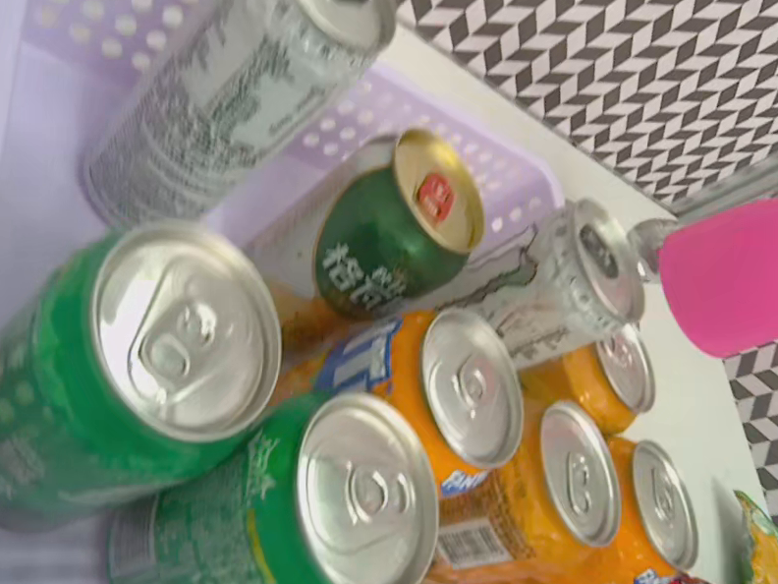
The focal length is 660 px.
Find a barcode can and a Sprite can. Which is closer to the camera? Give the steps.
Barcode can: at (298, 23), depth: about 20.3 cm
Sprite can: at (121, 383), depth: about 15.1 cm
Depths: 15.1 < 20.3
Answer: Sprite can
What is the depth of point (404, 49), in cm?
55.8
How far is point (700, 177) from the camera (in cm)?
82.5
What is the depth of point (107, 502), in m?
0.184
